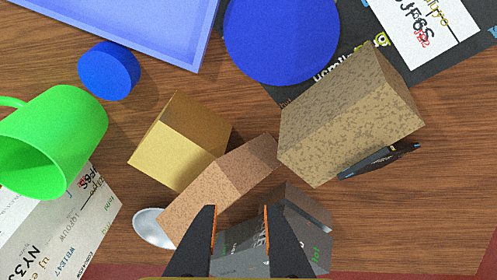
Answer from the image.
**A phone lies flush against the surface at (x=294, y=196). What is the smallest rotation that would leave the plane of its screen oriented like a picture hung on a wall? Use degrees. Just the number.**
0

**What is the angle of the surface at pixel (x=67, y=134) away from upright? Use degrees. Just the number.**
2

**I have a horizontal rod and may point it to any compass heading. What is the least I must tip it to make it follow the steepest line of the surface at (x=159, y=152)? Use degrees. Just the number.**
0

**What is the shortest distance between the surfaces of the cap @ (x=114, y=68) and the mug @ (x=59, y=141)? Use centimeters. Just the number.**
2.5

